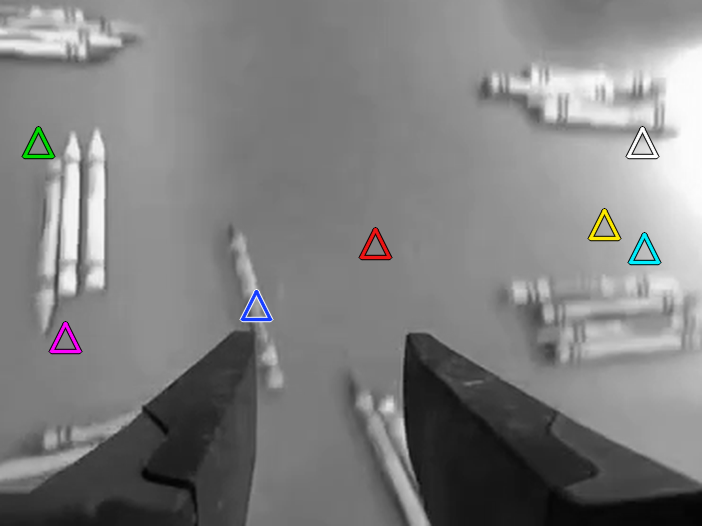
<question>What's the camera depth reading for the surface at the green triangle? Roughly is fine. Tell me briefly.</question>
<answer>The depth is 12 inches.</answer>
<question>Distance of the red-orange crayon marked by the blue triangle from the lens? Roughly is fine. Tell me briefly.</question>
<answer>12 inches from the camera.</answer>
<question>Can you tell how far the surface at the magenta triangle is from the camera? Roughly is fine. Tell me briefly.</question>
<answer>11 inches from the camera.</answer>
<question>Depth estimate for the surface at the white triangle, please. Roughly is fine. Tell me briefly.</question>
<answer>The camera is 15 inches from the surface at the white triangle.</answer>
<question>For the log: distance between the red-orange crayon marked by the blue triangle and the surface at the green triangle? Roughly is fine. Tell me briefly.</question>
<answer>6 inches or so.</answer>
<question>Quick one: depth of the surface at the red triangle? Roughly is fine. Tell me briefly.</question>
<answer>Its depth is about 13 inches.</answer>
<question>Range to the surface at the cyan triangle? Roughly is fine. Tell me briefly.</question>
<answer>Estimated at 14 inches.</answer>
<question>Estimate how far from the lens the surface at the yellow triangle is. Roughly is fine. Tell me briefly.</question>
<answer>I'd estimate 14 inches.</answer>
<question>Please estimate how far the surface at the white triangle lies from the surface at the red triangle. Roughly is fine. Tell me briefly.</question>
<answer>Estimated: 7 inches.</answer>
